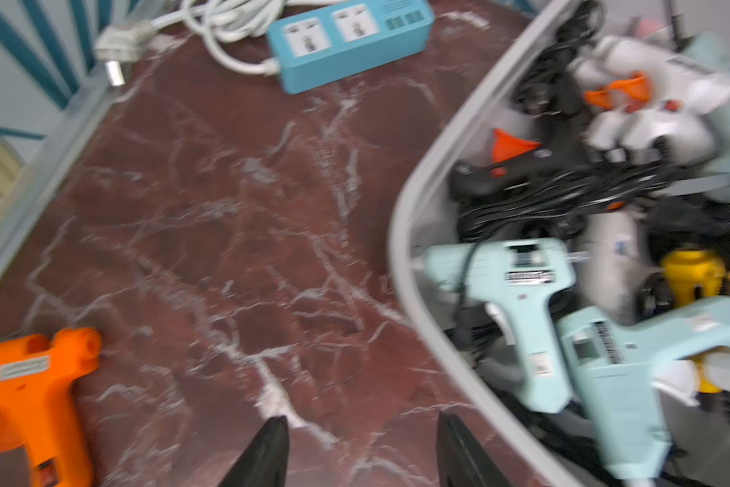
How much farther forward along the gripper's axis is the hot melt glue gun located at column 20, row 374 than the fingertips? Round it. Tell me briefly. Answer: Still 3 in.
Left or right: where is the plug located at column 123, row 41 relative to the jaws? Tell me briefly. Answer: Going by the photo, left.
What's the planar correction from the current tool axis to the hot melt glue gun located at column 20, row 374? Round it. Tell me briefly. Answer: Shift 9 in to the left and 3 in down.
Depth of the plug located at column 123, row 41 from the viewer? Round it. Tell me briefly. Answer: It's about 11 in away.
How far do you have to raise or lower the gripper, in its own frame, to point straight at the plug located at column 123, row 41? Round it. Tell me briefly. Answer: Nudge it 5 in up.
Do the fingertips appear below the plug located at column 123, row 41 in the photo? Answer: Yes.
